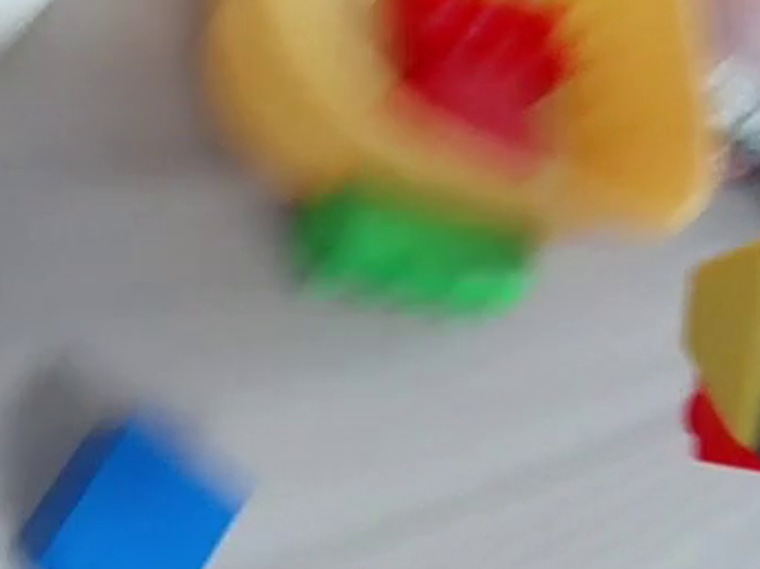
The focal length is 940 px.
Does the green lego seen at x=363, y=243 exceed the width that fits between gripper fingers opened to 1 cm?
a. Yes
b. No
a

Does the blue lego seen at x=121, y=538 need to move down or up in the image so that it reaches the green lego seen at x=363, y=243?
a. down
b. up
b

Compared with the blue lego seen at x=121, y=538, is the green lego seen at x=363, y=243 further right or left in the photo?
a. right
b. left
a

